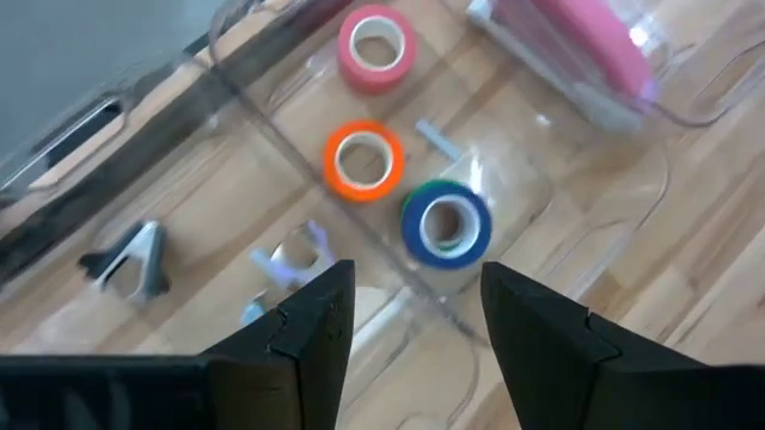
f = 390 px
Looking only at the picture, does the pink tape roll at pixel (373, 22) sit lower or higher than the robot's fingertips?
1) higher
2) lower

1

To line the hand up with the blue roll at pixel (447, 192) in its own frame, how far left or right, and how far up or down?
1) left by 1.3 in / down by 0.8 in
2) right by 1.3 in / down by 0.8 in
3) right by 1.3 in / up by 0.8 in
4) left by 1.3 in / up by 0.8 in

2

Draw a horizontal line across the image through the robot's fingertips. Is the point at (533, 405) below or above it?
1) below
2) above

1

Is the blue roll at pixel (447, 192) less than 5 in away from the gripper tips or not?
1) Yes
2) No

2

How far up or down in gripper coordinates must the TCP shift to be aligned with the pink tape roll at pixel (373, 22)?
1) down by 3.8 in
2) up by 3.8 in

2

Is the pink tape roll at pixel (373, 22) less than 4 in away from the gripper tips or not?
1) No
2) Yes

1

